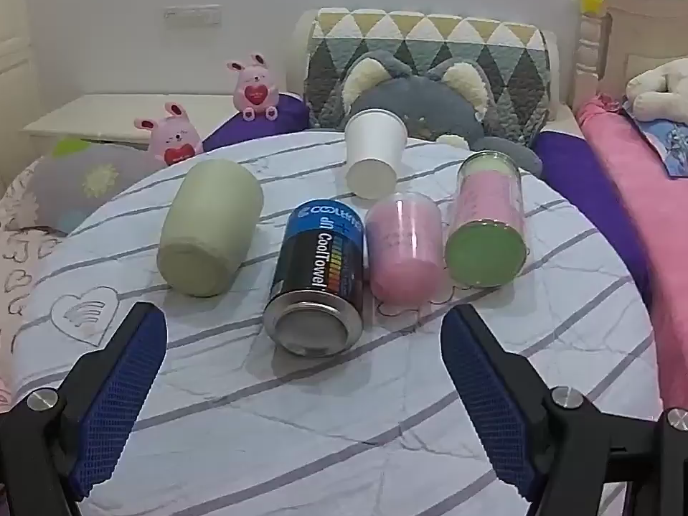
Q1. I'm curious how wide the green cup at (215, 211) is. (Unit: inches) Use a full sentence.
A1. The estimated width of the green cup at (215, 211) is 2.8 in.

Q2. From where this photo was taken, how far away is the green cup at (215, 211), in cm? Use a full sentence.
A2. The z-distance from the camera to the green cup at (215, 211) is 34.8 cm.

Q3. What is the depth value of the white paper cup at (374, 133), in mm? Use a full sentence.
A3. The camera is separated from the white paper cup at (374, 133) by 470 mm.

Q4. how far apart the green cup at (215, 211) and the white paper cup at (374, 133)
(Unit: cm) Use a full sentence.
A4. The 3D distance between the green cup at (215, 211) and the white paper cup at (374, 133) comes to 20.7 cm.

